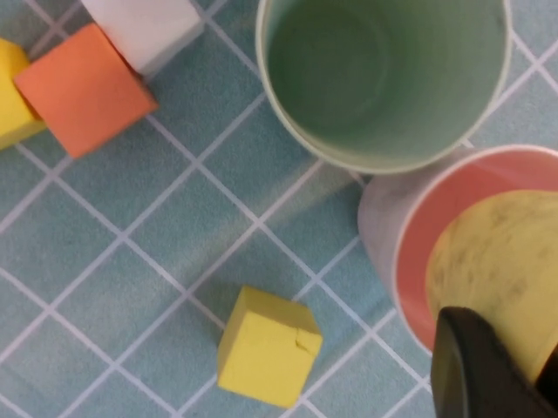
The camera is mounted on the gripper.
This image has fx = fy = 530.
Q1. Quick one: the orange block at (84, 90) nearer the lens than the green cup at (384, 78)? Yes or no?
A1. yes

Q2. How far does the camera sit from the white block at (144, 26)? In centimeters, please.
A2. 20.0 centimeters

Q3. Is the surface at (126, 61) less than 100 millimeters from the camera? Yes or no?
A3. no

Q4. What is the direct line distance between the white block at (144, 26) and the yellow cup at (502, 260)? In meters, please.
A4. 0.154 meters

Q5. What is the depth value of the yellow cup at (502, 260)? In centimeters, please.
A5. 11.2 centimeters

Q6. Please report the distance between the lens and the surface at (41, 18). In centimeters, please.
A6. 22.2 centimeters

